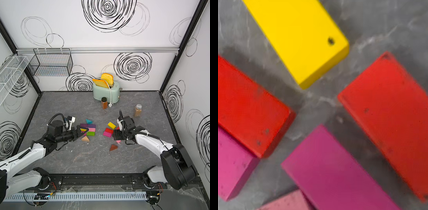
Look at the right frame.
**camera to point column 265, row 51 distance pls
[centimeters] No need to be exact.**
~16 cm

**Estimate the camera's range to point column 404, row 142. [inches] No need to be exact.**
~5 in

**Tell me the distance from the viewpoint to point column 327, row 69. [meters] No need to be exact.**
~0.15 m

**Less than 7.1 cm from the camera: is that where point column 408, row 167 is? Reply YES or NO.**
NO

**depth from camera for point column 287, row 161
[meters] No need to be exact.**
~0.13 m

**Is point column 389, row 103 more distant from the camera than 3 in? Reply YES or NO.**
YES

